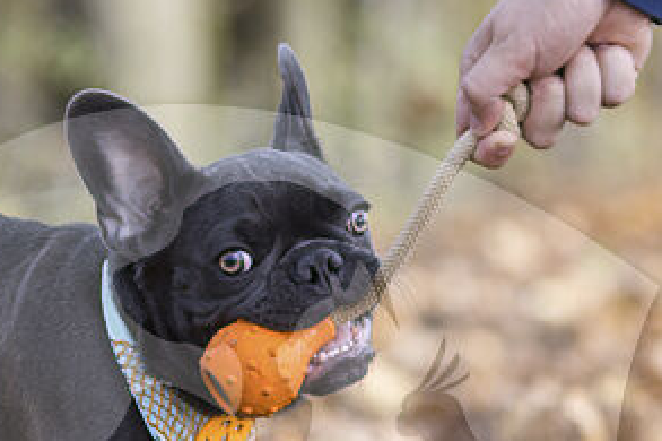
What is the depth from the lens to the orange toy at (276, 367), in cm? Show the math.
Opposite edges: (209, 340), (333, 340)
Real span across the view ≈ 24.8 cm
Span in pixels = 333 - 209 = 124 px
Focal length ≈ 1350 px
Distance from the camera = focal length * real span / span in pixels = 1350 * 24.8 / 124 = 270.0 cm
